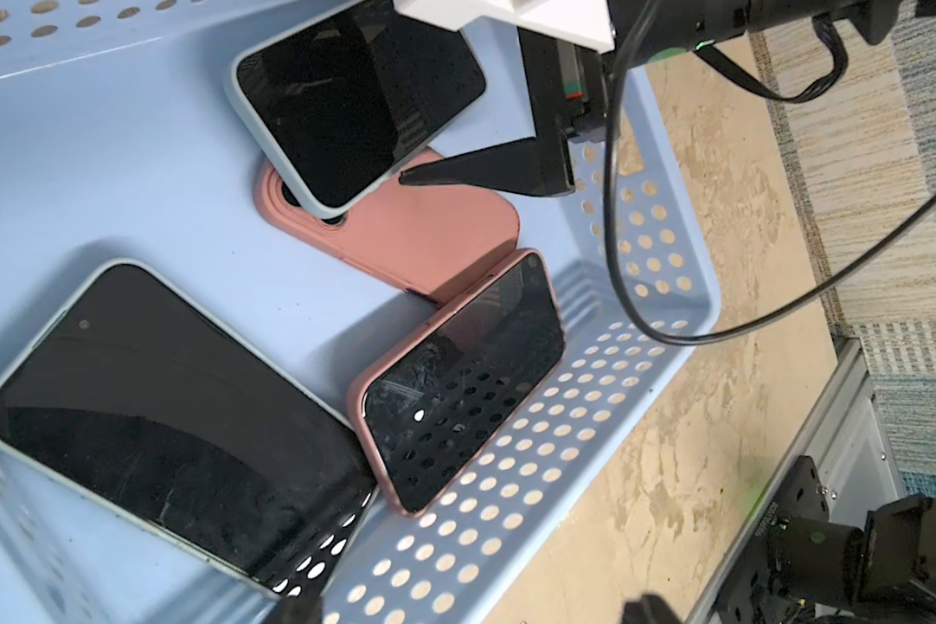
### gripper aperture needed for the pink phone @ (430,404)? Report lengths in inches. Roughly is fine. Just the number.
3

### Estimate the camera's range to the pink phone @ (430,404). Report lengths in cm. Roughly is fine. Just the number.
28

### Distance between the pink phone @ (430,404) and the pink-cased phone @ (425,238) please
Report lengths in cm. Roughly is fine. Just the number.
8

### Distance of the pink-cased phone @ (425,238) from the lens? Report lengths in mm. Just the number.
301

